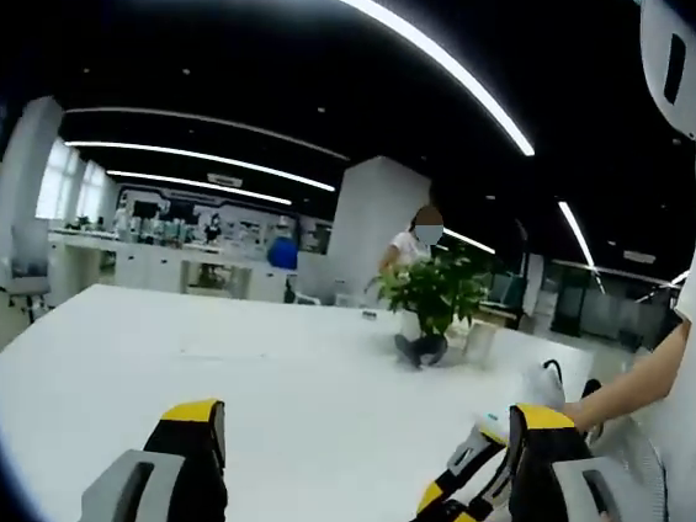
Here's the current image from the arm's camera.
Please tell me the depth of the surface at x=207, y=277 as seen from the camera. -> Around 276.5 cm.
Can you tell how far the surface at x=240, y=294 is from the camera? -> Roughly 243.1 cm from the viewpoint.
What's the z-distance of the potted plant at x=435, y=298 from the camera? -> The camera is 74.4 cm from the potted plant at x=435, y=298.
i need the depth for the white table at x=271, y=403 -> Maybe 39.7 cm.
